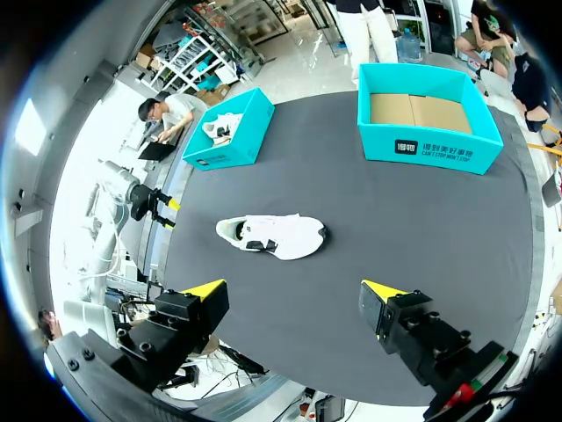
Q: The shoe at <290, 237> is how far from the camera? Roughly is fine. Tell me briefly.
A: The shoe at <290, 237> has a depth from the camera of 46 cm.
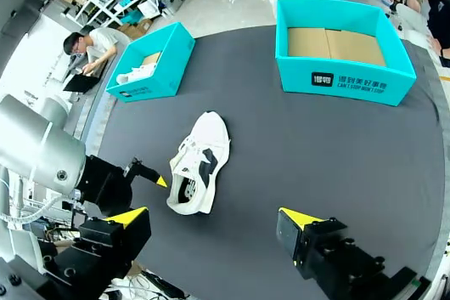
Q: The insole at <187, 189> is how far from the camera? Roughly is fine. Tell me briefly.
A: The insole at <187, 189> has a depth from the camera of 46 cm.
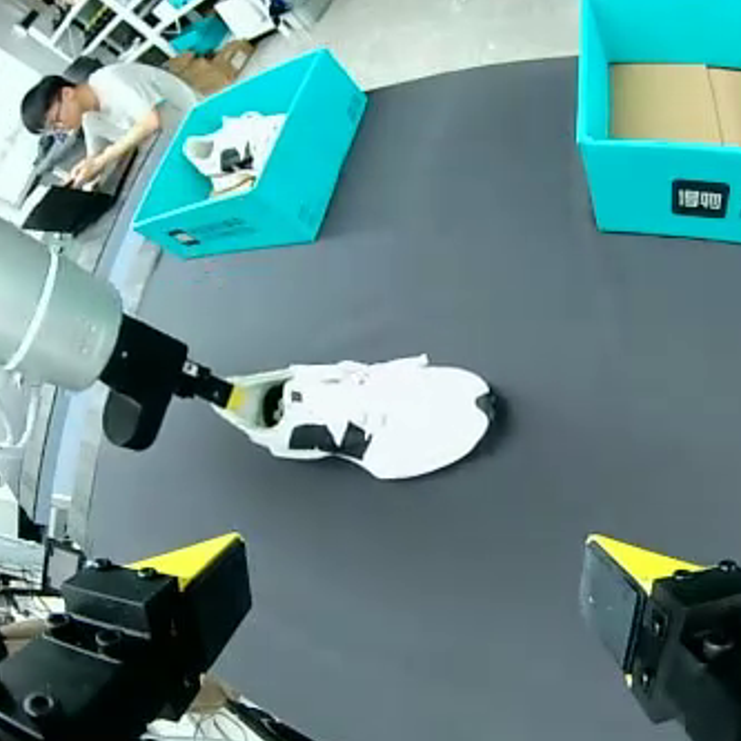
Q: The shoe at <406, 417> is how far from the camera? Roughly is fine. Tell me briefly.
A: The shoe at <406, 417> has a depth from the camera of 45 cm.
